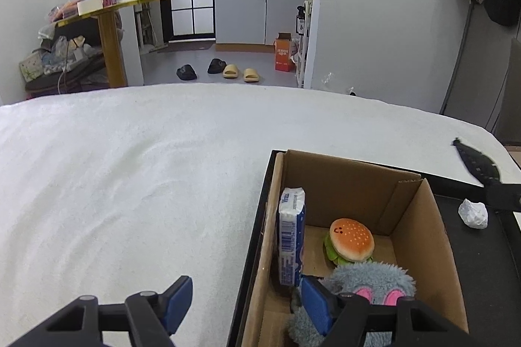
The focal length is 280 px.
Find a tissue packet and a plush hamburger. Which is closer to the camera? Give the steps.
Tissue packet: at (291, 208), depth ≈ 21.3 cm
Plush hamburger: at (349, 241), depth ≈ 25.5 cm
Compare the depths: 21.3 < 25.5
Closer to the camera: tissue packet
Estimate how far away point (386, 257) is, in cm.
28.2
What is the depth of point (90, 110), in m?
0.579
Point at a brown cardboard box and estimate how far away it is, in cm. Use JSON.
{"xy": [395, 203], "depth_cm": 26.9}
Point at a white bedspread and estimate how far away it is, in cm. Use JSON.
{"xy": [109, 194], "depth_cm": 37.3}
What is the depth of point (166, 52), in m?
2.495
